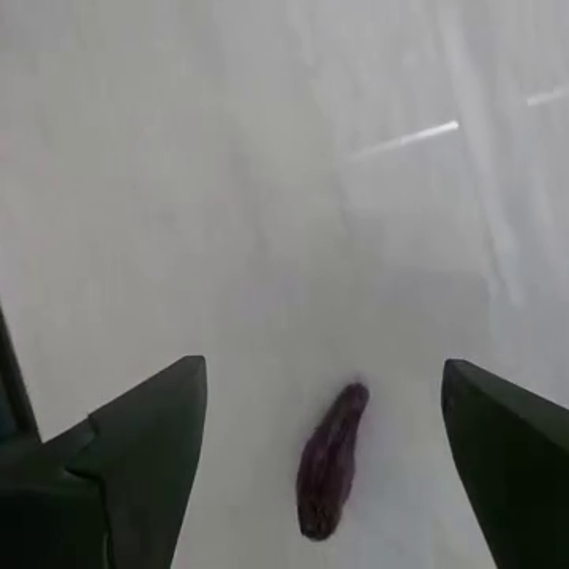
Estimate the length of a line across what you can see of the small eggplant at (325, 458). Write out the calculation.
Actual span ≈ 2.1 cm
Edges: (303, 454), (354, 464)
Apparent span = √((354 − 303)² + (464 − 454)²) = 52 px
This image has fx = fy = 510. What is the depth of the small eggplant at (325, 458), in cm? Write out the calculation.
Distance = focal length × actual span / apparent span = 510 × 2.1 / 52 = 20.6 cm
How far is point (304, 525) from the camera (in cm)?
18.7
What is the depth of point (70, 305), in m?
0.215
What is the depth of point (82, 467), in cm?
6.0
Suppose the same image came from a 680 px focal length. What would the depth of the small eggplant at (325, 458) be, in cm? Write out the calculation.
Distance = focal length × actual span / apparent span = 680 × 2.1 / 52 = 27.5 cm
